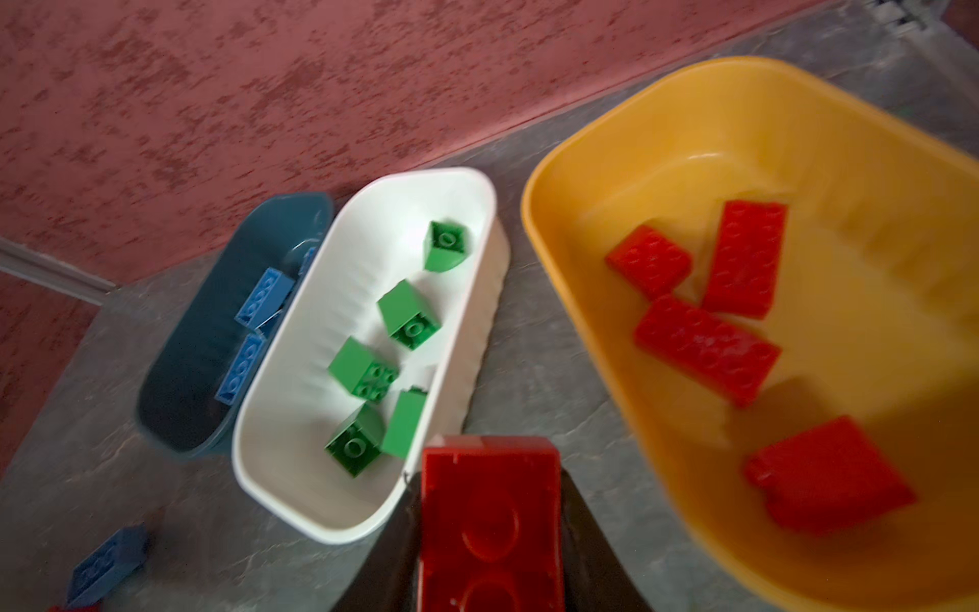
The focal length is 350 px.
Q1. Which side of the image would the green lego at pixel [358, 368] move toward on its way to the yellow tub at pixel [739, 128], the left or the right?
A1. Right

Q2. in the frame, does the blue brick at pixel [117, 559] sit left or right of the yellow tub at pixel [739, 128]?
A2. Left

Q3. The blue brick at pixel [117, 559] stays where it is. Does the yellow tub at pixel [739, 128] need to move up or down in the image to get there?
A3. Down

Q4. Image question: is the green lego at pixel [358, 368] up or down from the yellow tub at pixel [739, 128]?
A4. Down

